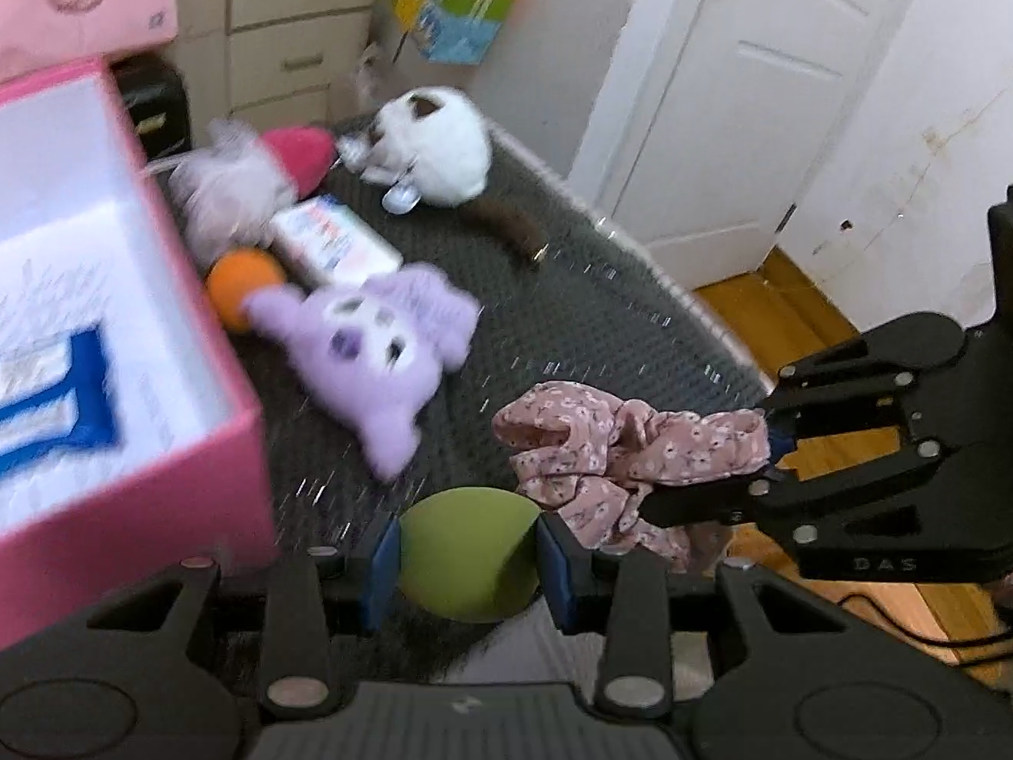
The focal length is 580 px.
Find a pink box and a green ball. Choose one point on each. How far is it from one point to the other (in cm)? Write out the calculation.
Pink box: at (71, 548), depth ~ 12.0 cm
Green ball: at (467, 564), depth ~ 14.9 cm
Gap in the image plane ~ 10.3 cm
Depth gap = 14.9 - 12.0 = 2.9 cm
Distance = sqrt(gap in the image plane**2 + depth gap**2) = sqrt(10.3**2 + 2.9**2) = 10.7 cm
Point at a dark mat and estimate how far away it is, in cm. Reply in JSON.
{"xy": [609, 318], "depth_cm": 35.4}
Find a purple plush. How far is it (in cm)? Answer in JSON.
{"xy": [371, 348], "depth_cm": 25.6}
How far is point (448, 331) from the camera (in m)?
0.29
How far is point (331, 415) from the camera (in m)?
0.27
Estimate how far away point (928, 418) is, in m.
0.15
